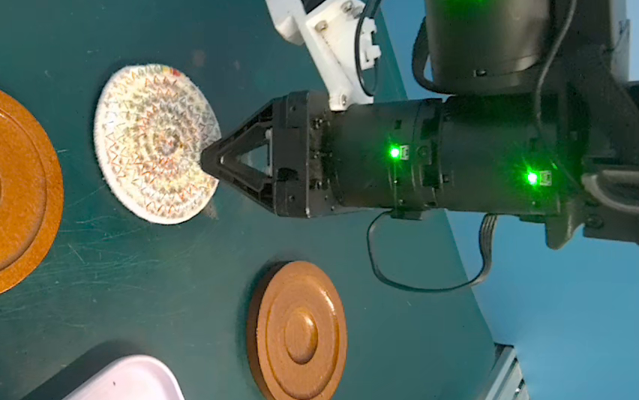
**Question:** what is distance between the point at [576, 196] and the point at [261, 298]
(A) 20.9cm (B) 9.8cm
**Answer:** (A) 20.9cm

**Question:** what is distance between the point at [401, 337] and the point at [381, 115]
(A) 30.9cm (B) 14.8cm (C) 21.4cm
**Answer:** (A) 30.9cm

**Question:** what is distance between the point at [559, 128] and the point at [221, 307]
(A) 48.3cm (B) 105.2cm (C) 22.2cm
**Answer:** (C) 22.2cm

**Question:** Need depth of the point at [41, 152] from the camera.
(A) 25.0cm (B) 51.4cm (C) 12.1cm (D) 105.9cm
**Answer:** (A) 25.0cm

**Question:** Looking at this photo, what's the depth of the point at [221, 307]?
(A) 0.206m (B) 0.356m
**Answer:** (B) 0.356m

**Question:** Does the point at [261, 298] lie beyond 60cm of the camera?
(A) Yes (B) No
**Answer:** (B) No

